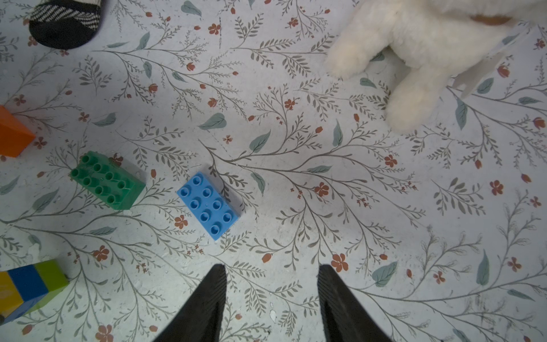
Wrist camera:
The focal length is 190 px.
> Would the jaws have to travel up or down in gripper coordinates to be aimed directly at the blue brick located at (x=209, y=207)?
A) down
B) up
A
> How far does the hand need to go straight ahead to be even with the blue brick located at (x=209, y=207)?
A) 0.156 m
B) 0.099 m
B
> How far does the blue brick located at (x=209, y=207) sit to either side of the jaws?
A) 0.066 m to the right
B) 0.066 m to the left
B
